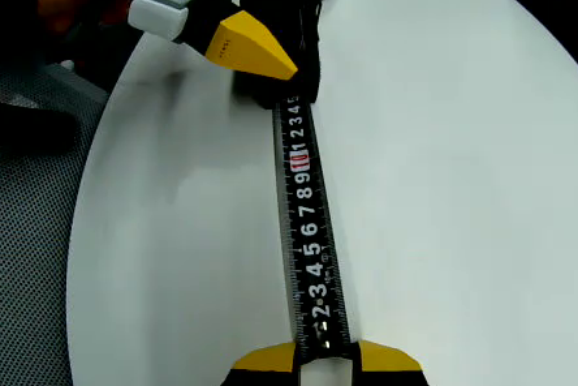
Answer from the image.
the tape measure est. width ... 0.9 inches
the tape measure depth value ... 4.8 inches
